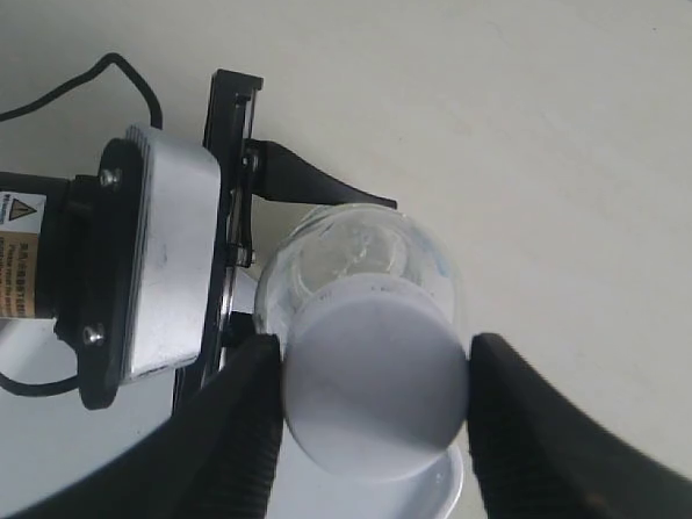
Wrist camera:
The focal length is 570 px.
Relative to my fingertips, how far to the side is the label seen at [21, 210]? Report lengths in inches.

4.5 inches to the left

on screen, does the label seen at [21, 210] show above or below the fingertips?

above

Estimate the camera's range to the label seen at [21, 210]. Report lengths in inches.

about 7.4 inches

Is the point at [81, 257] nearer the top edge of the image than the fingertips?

yes

